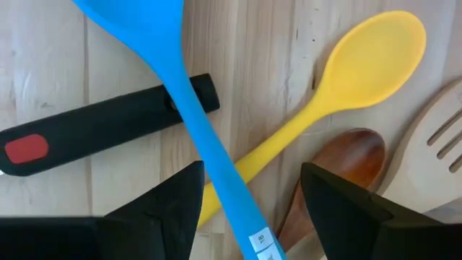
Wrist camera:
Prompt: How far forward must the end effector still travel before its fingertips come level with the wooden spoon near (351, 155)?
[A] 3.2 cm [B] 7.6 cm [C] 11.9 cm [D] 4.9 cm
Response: A

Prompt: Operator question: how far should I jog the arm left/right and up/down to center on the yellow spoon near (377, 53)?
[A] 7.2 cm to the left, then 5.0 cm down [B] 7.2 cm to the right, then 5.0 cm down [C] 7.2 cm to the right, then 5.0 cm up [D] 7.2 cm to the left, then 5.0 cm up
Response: C

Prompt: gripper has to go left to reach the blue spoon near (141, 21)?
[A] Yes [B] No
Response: A

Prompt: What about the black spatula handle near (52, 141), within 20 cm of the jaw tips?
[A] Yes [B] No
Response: A

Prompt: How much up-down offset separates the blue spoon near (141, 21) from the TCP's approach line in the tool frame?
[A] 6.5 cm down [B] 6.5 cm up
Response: B

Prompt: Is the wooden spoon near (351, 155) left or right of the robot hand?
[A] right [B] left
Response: A

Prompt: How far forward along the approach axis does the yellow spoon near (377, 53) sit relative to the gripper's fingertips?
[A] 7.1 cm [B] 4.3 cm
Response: B

